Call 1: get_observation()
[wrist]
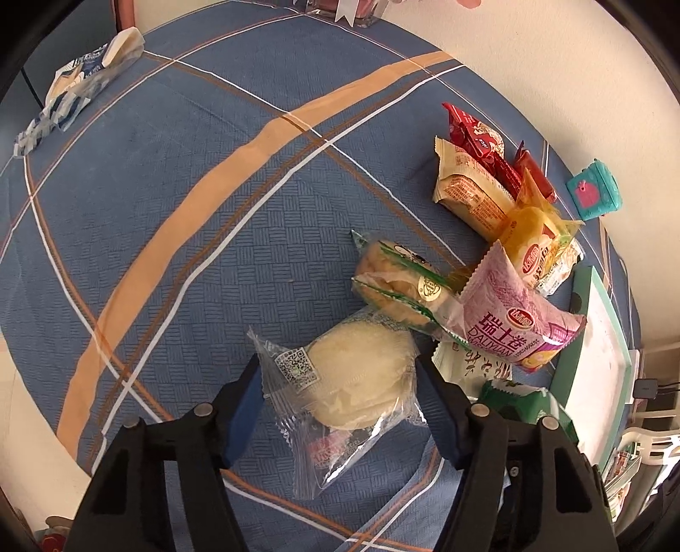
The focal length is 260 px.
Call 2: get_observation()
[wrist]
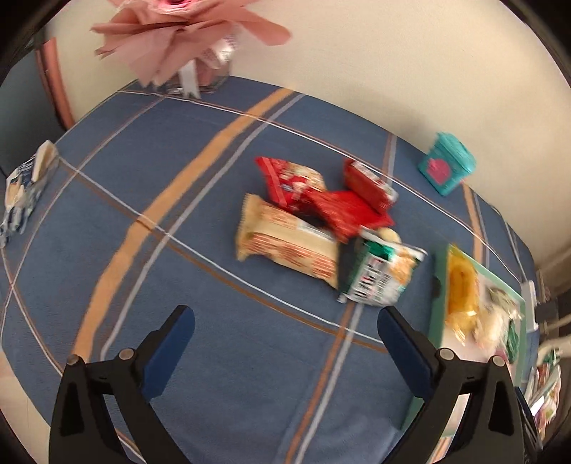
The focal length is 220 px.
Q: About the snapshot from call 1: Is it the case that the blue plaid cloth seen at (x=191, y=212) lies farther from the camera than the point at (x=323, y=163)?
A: nope
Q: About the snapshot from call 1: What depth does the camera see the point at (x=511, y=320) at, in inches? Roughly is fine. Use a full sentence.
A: By my estimate, the point at (x=511, y=320) is 5 inches from the camera.
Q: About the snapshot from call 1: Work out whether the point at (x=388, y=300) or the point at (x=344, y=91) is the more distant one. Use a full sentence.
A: As for the point at (x=388, y=300) and the point at (x=344, y=91), the farther away is the point at (x=344, y=91).
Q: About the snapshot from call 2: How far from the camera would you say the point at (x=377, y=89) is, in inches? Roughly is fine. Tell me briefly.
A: The point at (x=377, y=89) is at a depth of 12 inches.
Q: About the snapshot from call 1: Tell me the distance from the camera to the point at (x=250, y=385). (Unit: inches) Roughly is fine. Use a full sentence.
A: Relative to the camera, the point at (x=250, y=385) sits at a depth of 3 inches.
